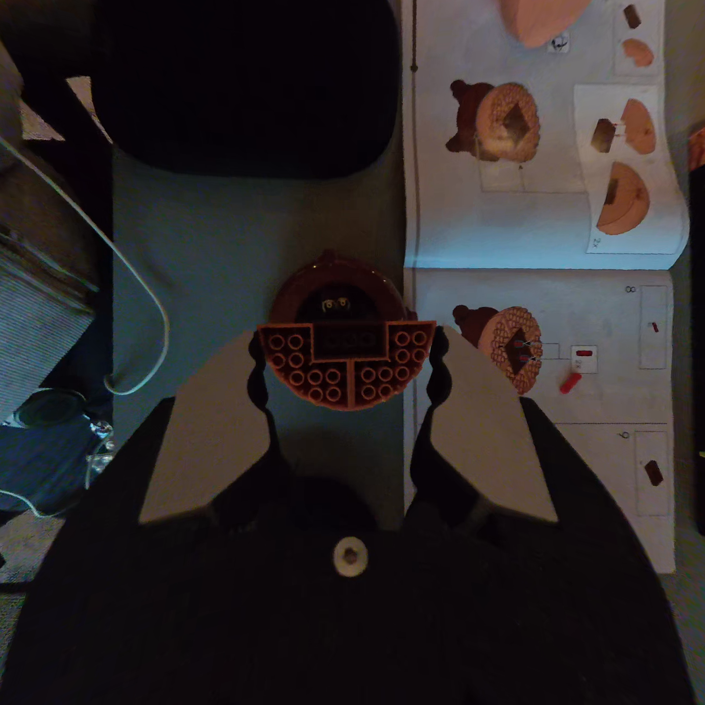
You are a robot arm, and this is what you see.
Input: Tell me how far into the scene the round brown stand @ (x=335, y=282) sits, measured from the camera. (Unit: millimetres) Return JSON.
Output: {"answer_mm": 166}
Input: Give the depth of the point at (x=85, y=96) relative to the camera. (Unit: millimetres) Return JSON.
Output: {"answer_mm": 831}
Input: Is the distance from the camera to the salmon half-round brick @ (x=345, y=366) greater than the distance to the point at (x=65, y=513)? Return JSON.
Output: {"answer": false}
